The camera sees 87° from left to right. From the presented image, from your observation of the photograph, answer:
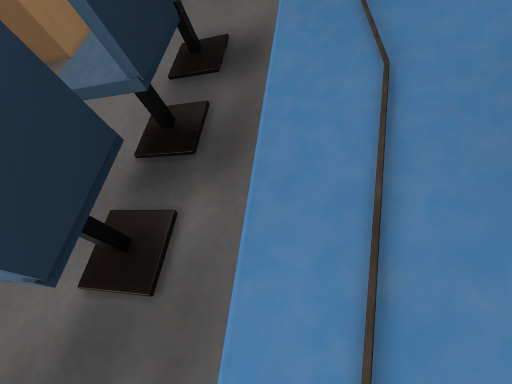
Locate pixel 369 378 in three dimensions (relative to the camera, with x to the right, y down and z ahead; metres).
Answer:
(0.098, 0.161, 0.233)

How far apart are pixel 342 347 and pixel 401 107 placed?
32.0cm

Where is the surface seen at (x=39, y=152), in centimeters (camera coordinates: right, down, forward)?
(-53.5, -9.8, 66.5)

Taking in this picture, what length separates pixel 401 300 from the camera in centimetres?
26.6

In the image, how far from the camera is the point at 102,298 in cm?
120.3

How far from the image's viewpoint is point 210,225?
124.3 centimetres

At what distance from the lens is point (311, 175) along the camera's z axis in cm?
36.5

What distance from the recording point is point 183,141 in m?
1.528

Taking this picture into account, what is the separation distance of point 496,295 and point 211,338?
3.131ft

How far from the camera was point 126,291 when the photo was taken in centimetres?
115.0

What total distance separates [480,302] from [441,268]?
0.039 m

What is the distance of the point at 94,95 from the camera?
1124 mm

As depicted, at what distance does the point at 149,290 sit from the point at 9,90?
0.830 m

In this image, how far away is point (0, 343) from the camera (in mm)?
1228

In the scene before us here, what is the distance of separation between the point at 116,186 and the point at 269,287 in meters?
1.487

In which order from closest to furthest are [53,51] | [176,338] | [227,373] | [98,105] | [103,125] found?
[227,373]
[103,125]
[176,338]
[98,105]
[53,51]

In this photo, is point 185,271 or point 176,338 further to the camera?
point 185,271

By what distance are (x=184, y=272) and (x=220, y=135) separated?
76.6 cm

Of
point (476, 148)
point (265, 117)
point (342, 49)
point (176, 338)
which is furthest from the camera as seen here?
point (176, 338)

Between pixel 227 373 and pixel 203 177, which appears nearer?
pixel 227 373

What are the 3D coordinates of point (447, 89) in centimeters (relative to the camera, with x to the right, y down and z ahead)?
(26.7, -14.3, 37.5)

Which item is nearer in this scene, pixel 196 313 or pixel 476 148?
pixel 476 148

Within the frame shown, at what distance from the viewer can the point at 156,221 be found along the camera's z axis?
1294mm
